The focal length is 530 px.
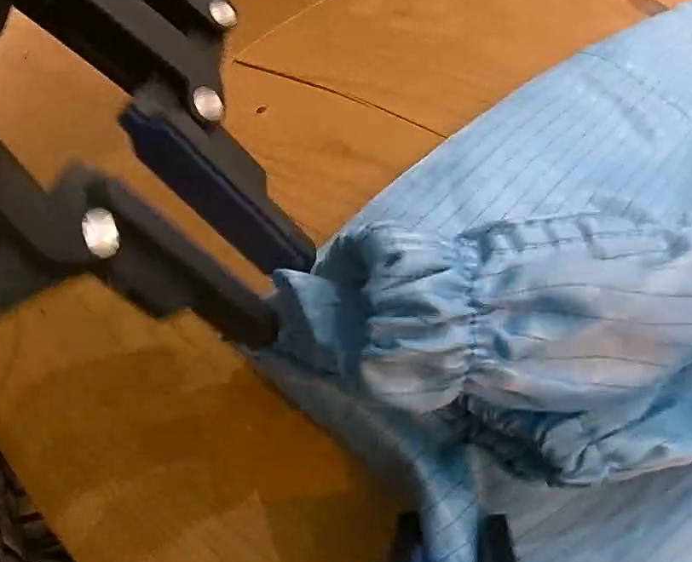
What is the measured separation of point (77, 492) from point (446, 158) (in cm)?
16.3

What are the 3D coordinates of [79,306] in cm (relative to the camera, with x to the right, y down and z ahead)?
(-10.8, 0.5, 19.3)

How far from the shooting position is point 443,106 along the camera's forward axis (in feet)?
0.655

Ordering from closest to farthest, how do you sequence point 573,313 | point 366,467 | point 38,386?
point 573,313 → point 366,467 → point 38,386

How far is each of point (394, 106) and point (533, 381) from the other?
0.474ft

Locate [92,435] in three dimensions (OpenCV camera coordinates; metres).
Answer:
(-0.090, 0.048, 0.161)

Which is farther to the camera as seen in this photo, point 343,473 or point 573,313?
point 343,473

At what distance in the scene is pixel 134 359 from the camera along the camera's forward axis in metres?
0.171

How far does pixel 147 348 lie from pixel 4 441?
0.259ft

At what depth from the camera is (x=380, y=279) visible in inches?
4.09

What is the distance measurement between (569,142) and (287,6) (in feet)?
0.654

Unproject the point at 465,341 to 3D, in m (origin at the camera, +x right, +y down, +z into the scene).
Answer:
(0.022, 0.011, 0.096)

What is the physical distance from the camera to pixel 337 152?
197mm

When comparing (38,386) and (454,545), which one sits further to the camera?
(38,386)

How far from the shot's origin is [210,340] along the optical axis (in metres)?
0.166

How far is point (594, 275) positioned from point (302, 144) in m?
0.139

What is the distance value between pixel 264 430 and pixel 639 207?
131 mm

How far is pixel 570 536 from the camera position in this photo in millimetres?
104

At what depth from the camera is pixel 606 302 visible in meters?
0.094

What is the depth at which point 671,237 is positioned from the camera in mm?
97

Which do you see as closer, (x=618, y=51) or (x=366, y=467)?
(x=366, y=467)

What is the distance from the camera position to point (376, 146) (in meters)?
0.194

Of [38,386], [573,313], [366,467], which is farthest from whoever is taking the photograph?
[38,386]
